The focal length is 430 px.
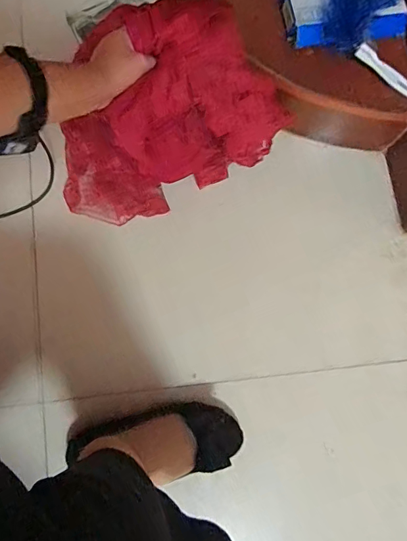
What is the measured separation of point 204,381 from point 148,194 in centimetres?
29.0

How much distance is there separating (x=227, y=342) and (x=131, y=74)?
15.35 inches

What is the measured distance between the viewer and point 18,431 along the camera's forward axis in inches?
23.09

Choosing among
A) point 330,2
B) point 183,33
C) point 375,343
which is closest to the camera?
point 183,33

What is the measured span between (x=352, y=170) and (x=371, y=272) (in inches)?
6.61

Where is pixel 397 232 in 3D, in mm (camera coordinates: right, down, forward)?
(295, -62, 709)

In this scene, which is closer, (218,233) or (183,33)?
(183,33)

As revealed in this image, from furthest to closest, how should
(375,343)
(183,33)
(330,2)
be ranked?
1. (375,343)
2. (330,2)
3. (183,33)

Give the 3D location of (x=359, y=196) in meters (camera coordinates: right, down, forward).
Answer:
(0.241, -0.119, 0.716)

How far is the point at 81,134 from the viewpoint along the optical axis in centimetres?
57.3

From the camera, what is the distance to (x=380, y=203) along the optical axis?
2.350 feet

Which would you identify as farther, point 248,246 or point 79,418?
point 248,246

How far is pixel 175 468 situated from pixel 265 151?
0.463 metres

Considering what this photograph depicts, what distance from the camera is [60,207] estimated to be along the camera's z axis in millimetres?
653

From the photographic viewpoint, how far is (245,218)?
0.682m

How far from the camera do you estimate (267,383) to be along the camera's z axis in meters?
0.654

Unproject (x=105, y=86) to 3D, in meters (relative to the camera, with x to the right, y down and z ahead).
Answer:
(-0.116, -0.214, 0.484)

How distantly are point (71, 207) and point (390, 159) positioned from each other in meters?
0.512

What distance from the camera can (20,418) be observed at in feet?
1.954

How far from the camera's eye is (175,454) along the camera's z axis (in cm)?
55.9

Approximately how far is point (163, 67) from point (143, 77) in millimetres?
26

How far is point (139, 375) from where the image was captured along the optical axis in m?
0.632
